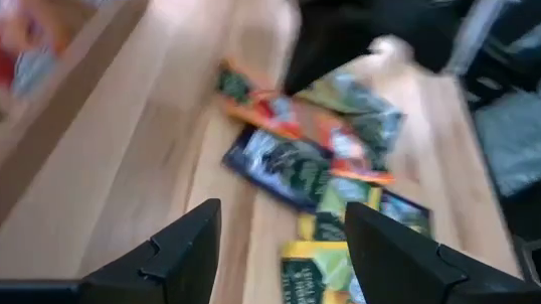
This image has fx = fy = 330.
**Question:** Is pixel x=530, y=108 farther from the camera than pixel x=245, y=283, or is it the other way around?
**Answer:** Pixel x=530, y=108.

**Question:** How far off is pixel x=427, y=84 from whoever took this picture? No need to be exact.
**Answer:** Approx. 461 millimeters.

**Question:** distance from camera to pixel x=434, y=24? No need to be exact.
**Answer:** Approx. 196 millimeters.

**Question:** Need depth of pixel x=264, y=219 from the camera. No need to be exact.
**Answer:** Approx. 217 millimeters.

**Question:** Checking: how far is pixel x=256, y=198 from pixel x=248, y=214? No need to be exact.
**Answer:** Approx. 14 millimeters.

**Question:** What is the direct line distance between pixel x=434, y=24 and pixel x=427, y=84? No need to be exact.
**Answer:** Approx. 292 millimeters.

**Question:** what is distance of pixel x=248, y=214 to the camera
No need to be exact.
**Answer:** Approx. 212 millimeters.

